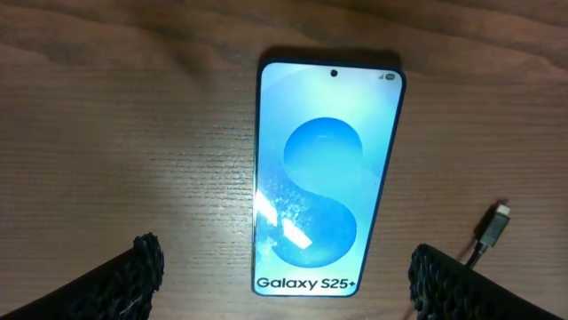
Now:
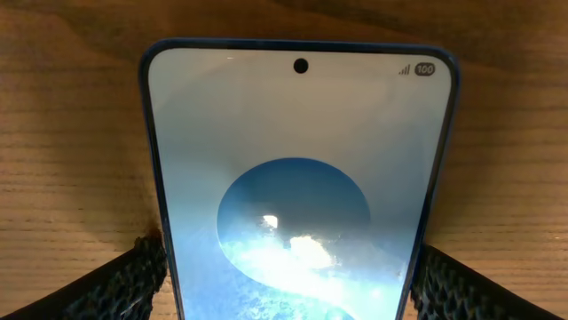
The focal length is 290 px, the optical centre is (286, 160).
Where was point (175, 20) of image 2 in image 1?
[267, 48]
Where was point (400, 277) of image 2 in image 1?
[376, 186]
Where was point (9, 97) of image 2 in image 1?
[178, 84]
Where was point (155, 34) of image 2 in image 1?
[257, 54]
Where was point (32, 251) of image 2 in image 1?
[170, 171]
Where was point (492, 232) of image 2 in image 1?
[423, 161]
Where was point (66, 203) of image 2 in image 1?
[195, 142]
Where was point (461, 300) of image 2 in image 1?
on the gripper
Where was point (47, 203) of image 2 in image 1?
[184, 142]
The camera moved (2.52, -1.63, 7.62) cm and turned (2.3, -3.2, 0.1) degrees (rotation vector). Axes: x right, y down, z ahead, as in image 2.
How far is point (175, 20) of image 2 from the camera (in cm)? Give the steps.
Match in image 1: (267, 48)
Lens distortion: small
Without the rotation = (267, 48) rotated by (-2.3, 3.2, -0.1) degrees = (283, 61)
Shift in x = 283 - 175 = 108 px
Pixels from centre = 283 - 286 = -3 px
Depth = (focal length × move right - pixels from centre × move ahead) / shift = (290 × 2.52 - (-3) × 7.62) / 108 = (730.8 - (-22.86)) / 108 = 753.66 / 108 = 7.0 cm
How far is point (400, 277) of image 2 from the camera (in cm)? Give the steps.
Match in image 1: (376, 186)
Lens distortion: small
Without the rotation = (376, 186) rotated by (-2.3, 3.2, -0.1) degrees = (395, 198)
Shift in y = 198 - 277 = -79 px
Pixels from centre = 198 - 160 = 38 px
Depth = (focal length × move down - pixels from centre × move ahead) / shift = (290 × (-1.63) - 38 × 7.62) / (-79) = (-472.7 - 289.56) / (-79) = -762.26 / (-79) = 9.6 cm
